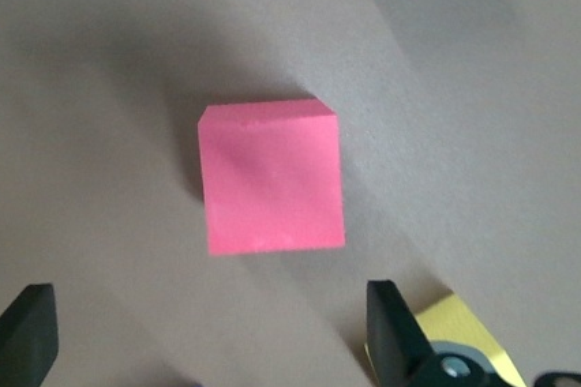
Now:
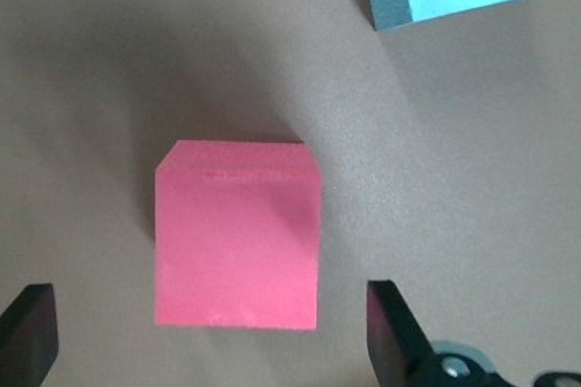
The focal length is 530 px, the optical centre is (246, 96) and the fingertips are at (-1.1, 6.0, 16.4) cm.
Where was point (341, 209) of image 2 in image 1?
[355, 152]
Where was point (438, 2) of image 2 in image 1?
out of view
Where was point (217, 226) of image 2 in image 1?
[253, 170]
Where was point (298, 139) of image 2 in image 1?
[311, 95]
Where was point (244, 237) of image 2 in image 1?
[278, 175]
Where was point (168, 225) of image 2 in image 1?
[212, 171]
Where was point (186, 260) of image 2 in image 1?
[230, 198]
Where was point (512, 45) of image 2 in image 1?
out of view
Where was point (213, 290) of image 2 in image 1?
[256, 221]
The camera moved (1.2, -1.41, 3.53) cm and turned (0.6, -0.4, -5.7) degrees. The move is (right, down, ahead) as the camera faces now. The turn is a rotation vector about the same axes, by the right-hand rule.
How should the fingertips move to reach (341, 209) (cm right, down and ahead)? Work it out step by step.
Same point in image 1: (355, 152)
Lens distortion: small
Corrected for the turn = (355, 152) rotated by (-0.6, 0.4, 5.7) degrees = (353, 168)
Parallax in y = 168 - 209 = -41 px
Pixels from centre = 168 - 96 = 72 px
Depth = (focal length · move down - pixels from centre · move ahead) / parallax = (530 · (-1.41) - 72 · 3.53) / (-41) = (-747.3 - 254.16) / (-41) = -1001.46 / (-41) = 24.4 cm
Right of the camera = (x - centre x) · depth / focal length = (341 - 246) · 24.4 / 530 = 4.4 cm
Down from the camera = (y - centre y) · depth / focal length = (209 - 96) · 24.4 / 530 = 5.2 cm
From the fingertips = (right, down, depth) - fingertips = (4.4, 5.2, 24.4) - (-1.1, 6.0, 16.4) = (5.5, -0.8, 8.0) cm
Between the fingers? no
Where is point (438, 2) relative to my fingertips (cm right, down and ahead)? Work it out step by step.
Same point in image 1: out of view, so can't triangulate
Estimated depth ≈ 18.5 cm
Right of the camera = (x - centre x) · depth / focal length = (438 - 246) · 18.5 / 530 = 6.7 cm
Down from the camera = (y - centre y) · depth / focal length = (2 - 96) · 18.5 / 530 = -3.3 cm
From the fingertips = (right, down, depth) - fingertips = (6.7, -3.3, 18.5) - (-1.1, 6.0, 16.4) = (7.8, -9.3, 2.1) cm
Between the fingers? no
